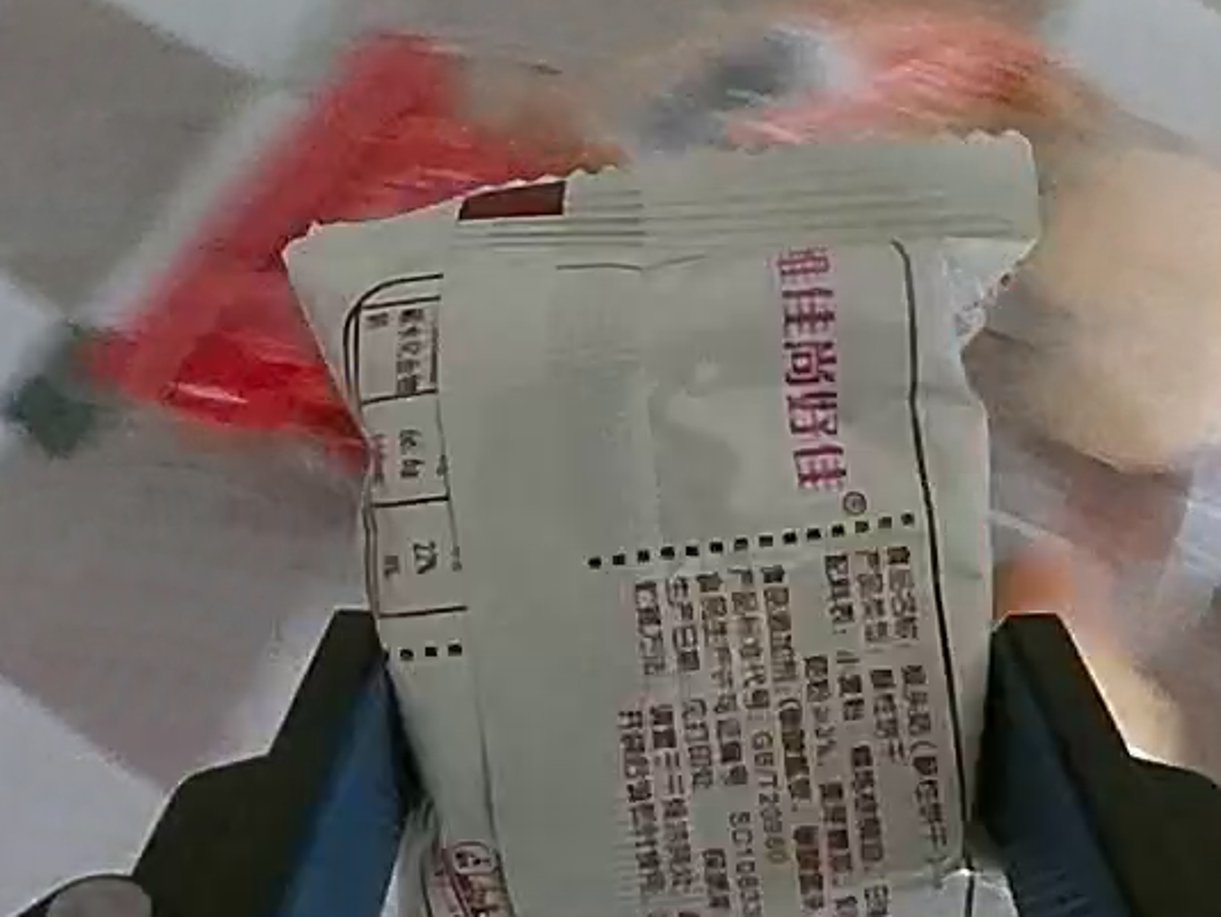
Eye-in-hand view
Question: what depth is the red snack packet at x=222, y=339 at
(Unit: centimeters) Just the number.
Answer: 20.4

